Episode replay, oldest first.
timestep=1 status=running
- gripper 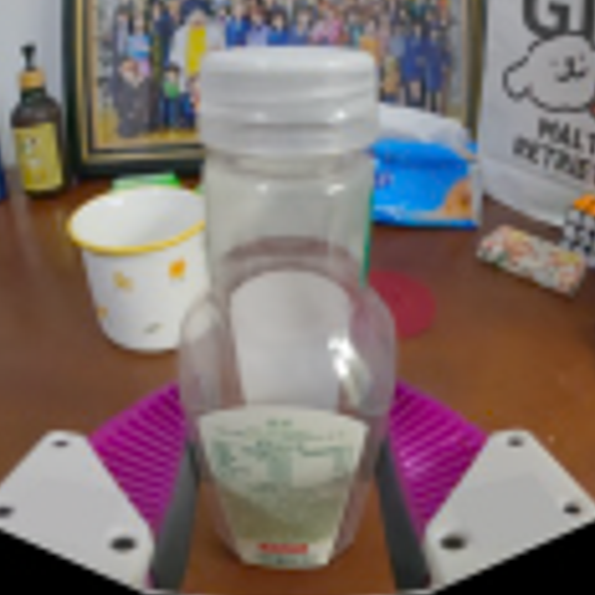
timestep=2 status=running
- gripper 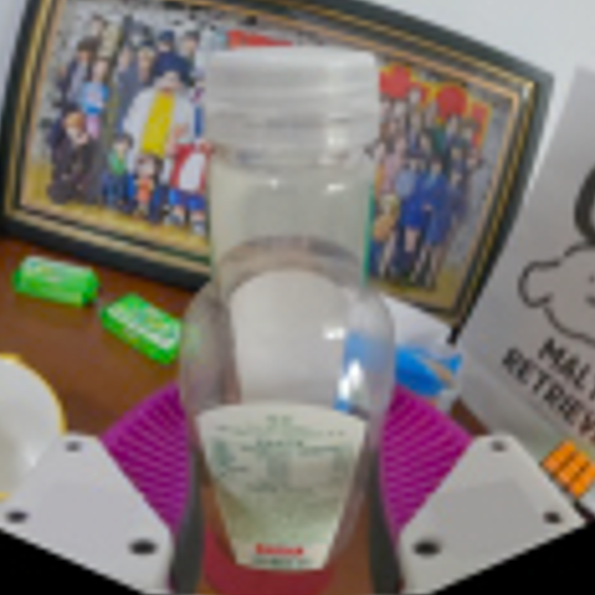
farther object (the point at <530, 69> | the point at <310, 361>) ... The point at <530, 69>
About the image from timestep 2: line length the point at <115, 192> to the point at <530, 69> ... 479 mm
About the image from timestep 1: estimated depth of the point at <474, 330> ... 323 mm
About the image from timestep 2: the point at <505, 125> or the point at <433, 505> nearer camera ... The point at <433, 505>
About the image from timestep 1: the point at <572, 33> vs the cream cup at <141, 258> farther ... The point at <572, 33>
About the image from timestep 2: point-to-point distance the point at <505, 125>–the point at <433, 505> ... 476 mm
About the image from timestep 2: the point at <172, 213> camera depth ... 457 mm
